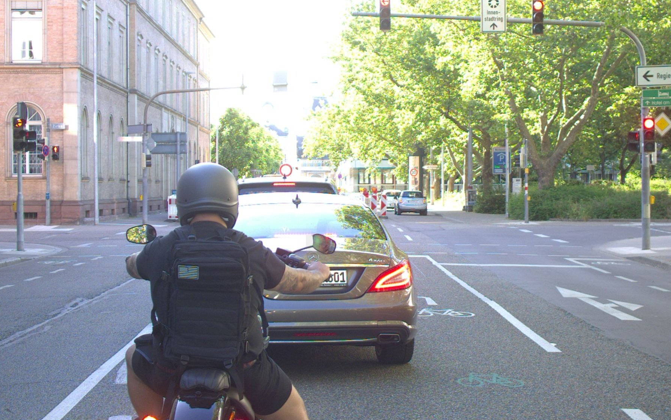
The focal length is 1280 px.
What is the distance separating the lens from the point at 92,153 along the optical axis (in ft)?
160

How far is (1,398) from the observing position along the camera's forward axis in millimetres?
9389

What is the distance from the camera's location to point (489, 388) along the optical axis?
380 inches

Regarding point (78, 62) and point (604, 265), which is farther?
point (78, 62)

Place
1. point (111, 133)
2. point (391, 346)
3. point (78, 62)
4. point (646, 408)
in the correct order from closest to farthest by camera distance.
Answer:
point (646, 408)
point (391, 346)
point (78, 62)
point (111, 133)

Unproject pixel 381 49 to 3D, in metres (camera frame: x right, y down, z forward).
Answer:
(2.68, -9.25, 74.69)

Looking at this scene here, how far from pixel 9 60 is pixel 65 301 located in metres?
33.0

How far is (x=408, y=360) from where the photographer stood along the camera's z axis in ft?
34.5

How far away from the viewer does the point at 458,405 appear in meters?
8.99

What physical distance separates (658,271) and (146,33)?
40701mm

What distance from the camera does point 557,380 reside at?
10.2 meters

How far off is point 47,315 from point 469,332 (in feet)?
17.4

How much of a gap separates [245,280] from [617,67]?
60.6 meters

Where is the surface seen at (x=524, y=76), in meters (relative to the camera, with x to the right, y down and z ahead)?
(8.60, -6.01, 58.45)

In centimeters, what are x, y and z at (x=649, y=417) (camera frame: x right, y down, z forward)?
(208, 136, 854)

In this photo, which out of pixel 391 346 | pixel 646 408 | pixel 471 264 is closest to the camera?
pixel 646 408

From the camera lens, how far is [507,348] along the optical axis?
12.0 metres

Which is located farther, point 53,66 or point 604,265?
point 53,66

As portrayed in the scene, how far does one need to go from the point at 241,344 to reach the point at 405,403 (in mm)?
4112

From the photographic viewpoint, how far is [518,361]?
1114 cm

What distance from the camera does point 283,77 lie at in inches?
2041

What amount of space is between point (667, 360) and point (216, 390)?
24.5 ft

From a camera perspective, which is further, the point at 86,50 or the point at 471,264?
the point at 86,50
